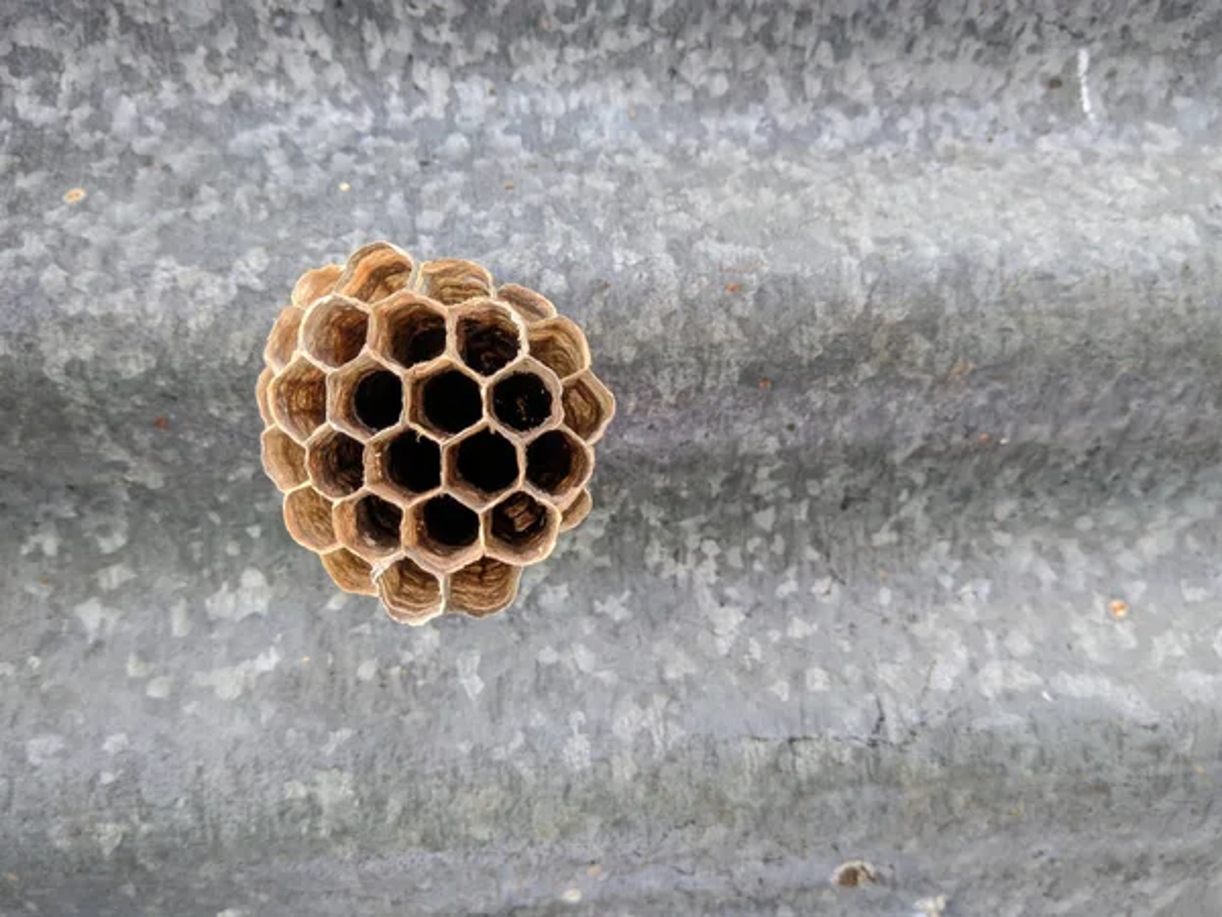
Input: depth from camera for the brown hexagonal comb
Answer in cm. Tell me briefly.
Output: Estimated at 10.3 centimeters.
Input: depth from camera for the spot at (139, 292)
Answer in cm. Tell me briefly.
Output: Estimated at 13.6 centimeters.
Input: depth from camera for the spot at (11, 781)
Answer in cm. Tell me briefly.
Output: Estimated at 13.8 centimeters.
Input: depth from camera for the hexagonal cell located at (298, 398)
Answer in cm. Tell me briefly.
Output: Estimated at 10.7 centimeters.
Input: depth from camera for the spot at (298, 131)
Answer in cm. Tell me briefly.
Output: Estimated at 14.4 centimeters.
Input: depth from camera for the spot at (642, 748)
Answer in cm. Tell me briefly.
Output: Estimated at 14.4 centimeters.
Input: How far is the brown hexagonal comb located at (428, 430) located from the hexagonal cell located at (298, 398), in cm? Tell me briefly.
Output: Around 1.2 centimeters.
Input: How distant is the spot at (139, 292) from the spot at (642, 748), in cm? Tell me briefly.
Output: Somewhere around 7.3 centimeters.
